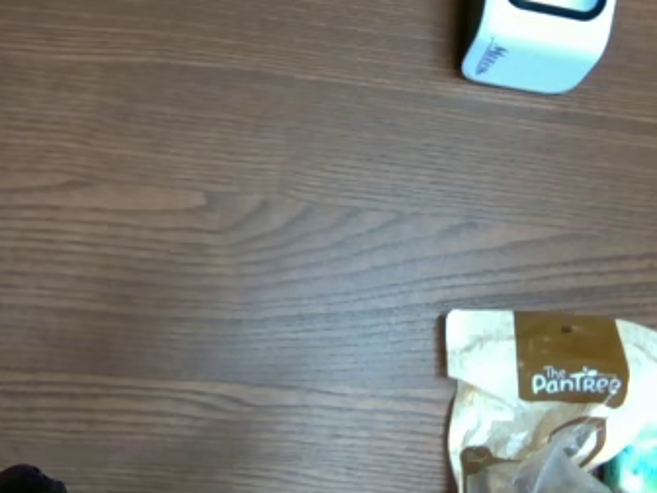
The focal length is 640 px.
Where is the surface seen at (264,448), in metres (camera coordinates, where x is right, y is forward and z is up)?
(-0.040, 0.399, -0.129)

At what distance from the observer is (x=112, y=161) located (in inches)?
16.73

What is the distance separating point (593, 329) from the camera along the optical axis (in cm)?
40.5

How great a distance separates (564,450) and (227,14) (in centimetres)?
37.5

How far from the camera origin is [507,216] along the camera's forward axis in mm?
454

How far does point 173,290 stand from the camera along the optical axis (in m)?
0.412

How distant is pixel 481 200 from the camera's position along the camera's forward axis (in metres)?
0.454

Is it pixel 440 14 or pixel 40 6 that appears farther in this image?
pixel 440 14

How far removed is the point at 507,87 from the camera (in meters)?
0.471

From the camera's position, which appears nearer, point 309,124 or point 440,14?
point 309,124

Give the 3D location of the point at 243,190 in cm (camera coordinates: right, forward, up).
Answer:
(-5.6, 43.2, 3.7)

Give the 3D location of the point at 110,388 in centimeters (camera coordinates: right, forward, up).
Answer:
(-13.5, 39.5, -8.8)

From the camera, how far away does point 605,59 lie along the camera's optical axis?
491 millimetres

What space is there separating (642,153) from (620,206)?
0.158 ft

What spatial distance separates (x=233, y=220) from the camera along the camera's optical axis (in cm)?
42.7

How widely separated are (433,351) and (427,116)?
168 millimetres

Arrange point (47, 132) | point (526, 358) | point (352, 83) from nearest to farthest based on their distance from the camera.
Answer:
point (526, 358) < point (47, 132) < point (352, 83)

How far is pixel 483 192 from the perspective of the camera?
1.493 ft

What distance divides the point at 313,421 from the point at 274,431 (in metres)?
0.026

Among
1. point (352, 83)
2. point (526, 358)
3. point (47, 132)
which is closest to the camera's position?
point (526, 358)

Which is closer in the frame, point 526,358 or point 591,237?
point 526,358

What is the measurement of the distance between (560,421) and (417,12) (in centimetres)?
30.8

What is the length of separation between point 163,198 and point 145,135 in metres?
0.044
